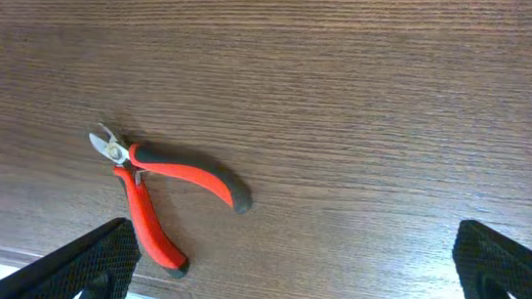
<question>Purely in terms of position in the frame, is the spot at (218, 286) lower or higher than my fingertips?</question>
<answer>The spot at (218, 286) is lower in the frame.</answer>
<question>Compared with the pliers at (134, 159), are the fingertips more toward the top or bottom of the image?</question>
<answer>The fingertips are nearer the bottom of the image than the pliers at (134, 159).</answer>
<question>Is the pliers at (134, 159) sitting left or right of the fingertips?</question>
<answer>Confirmed: left.</answer>
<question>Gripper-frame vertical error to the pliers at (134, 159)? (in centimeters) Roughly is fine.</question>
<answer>Shift 4cm down.</answer>
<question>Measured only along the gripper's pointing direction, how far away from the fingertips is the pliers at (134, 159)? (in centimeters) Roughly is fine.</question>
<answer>Approx. 10cm.</answer>
